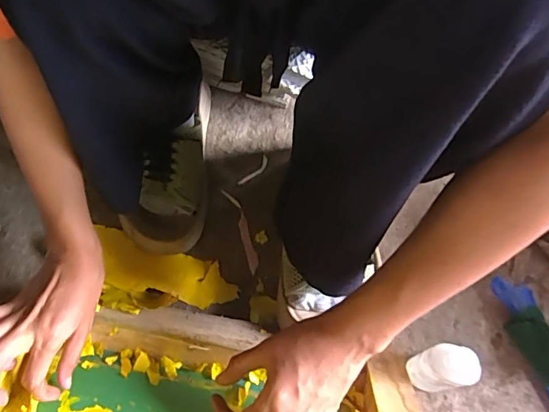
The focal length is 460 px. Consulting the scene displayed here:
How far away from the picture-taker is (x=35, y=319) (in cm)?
36.2

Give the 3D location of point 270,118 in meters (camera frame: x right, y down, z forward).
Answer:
(-0.008, -0.119, 0.607)

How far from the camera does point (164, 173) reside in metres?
0.495

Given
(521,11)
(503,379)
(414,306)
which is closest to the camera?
(521,11)

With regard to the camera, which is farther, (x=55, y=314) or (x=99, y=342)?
(x=99, y=342)

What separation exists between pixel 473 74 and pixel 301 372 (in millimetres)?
250

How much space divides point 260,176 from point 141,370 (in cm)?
25.6

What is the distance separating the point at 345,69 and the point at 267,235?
0.968 ft

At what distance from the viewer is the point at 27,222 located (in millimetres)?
524

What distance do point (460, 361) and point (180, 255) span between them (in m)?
0.286

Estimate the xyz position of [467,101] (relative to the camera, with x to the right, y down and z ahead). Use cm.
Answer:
(8.5, -4.8, 21.6)

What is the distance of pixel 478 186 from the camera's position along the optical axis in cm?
30.2

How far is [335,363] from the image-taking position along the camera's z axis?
37.2 cm

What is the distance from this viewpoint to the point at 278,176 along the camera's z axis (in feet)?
1.865

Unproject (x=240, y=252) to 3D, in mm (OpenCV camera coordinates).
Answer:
(-43, 51, 535)

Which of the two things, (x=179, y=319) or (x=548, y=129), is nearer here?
(x=548, y=129)

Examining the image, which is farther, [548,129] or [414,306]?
[414,306]

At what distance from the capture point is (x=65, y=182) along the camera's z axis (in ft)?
1.185

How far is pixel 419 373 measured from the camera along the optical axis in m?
0.456

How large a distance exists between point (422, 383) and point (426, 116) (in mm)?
306

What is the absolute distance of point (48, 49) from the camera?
0.730 ft

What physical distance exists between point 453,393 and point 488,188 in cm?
27.3

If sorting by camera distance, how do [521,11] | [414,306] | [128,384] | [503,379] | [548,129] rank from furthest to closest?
[503,379] → [128,384] → [414,306] → [548,129] → [521,11]
